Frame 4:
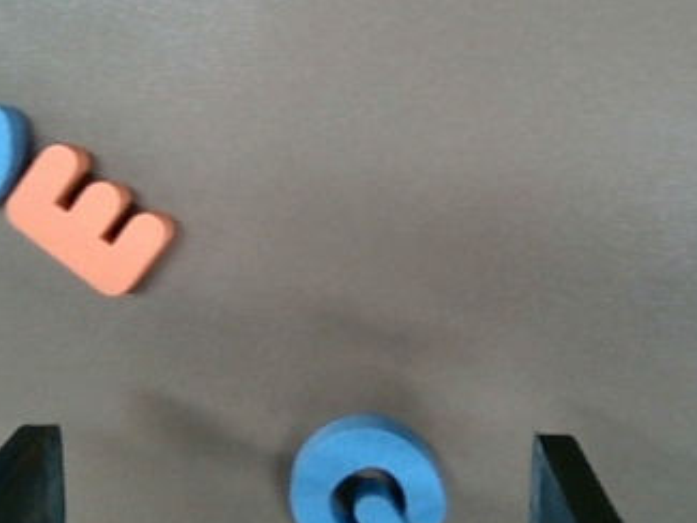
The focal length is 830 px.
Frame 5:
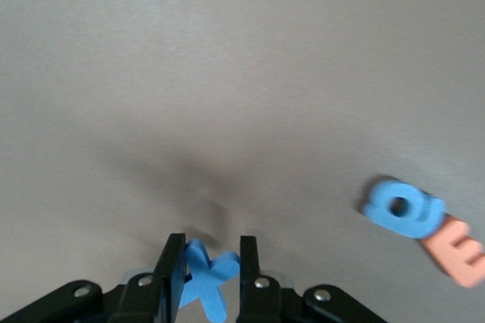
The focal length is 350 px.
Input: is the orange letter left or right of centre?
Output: right
